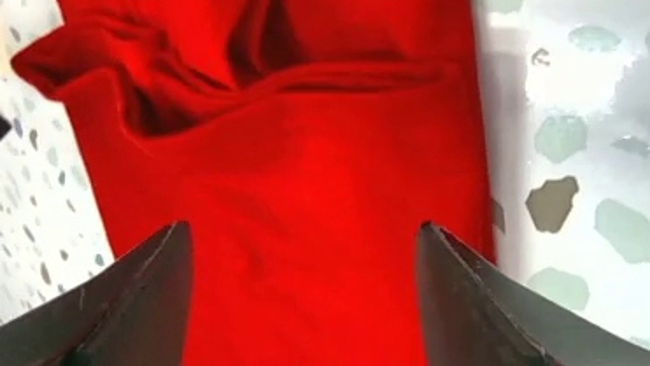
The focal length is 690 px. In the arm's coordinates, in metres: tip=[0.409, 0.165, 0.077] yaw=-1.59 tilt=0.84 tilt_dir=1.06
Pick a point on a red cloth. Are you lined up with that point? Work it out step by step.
Red cloth: at (260, 37)
Going straight down, the gripper lands at: (455, 143)
Error right in the picture ≈ -0.066 m
Error up in the picture ≈ 0.016 m
Picture right, in the arm's axes = (cos(yaw), sin(yaw)) = (cos(-1.59), sin(-1.59)) = (-0.019, -1.000)
Picture up, in the arm's axes = (-sin(yaw), cos(yaw)) = (1.000, -0.019)
Move = error right × picture right + error up × picture up = -0.066 × (-0.019, -1.000) + 0.016 × (1.000, -0.019) = (0.017, 0.066) m
Target = tip + move = (0.409, 0.165) + (0.017, 0.066) = (0.426, 0.231) m
Length of the move = √(0.017² + 0.066²) = 0.068 m
Lined up (within 0.02 m)? 0.068 ≥ 0.02, so no
